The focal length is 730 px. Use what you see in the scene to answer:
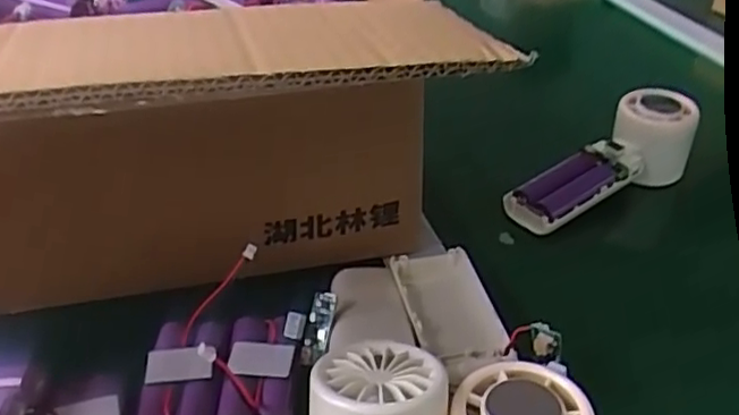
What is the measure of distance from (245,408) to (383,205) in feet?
0.477

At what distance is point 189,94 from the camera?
0.793 feet

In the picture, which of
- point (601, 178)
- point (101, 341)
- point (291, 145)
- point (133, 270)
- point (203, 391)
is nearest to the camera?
point (291, 145)

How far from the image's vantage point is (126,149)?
27.7 centimetres

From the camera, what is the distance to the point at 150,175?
30.0cm

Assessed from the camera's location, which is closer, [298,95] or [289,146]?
[298,95]

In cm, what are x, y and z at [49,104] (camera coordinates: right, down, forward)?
(-10.2, -3.3, 23.3)

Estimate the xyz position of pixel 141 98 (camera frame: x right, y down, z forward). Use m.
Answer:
(-0.075, -0.036, 0.240)

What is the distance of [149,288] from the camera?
16.12 inches

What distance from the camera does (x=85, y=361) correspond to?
42.8 centimetres

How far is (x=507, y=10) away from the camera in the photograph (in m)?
1.297

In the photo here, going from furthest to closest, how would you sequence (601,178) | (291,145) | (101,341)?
(601,178) → (101,341) → (291,145)

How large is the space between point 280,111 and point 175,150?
0.046 m

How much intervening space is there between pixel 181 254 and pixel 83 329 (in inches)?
3.47

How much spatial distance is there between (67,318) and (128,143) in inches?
7.33

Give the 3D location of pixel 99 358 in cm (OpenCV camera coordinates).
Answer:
(-15.9, 8.9, 42.9)

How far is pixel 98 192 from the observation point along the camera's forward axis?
309 millimetres

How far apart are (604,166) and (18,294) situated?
380 millimetres

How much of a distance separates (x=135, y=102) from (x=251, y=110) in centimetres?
3.9

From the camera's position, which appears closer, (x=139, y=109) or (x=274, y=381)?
(x=139, y=109)

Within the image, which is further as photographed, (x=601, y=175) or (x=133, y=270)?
(x=601, y=175)

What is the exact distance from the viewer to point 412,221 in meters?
0.439

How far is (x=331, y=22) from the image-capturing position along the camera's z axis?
0.334 m
